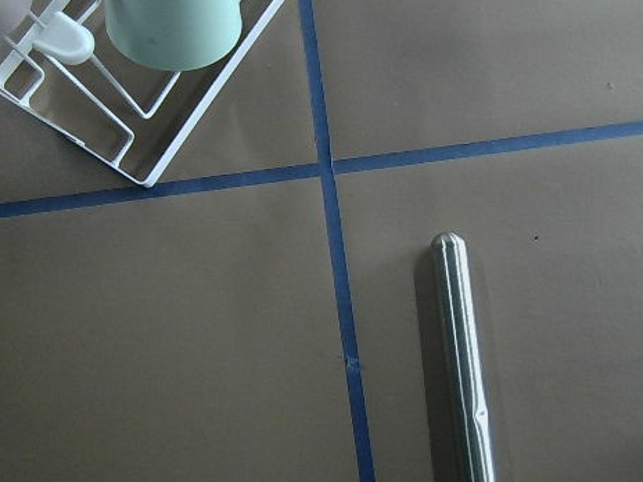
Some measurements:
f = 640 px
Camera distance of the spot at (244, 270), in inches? around 17.2 in
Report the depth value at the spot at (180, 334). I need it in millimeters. around 435 mm
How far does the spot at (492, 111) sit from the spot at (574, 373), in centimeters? around 18.6 cm
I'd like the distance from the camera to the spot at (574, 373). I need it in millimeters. around 422 mm
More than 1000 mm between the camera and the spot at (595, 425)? no
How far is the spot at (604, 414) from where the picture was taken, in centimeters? around 41.8 cm
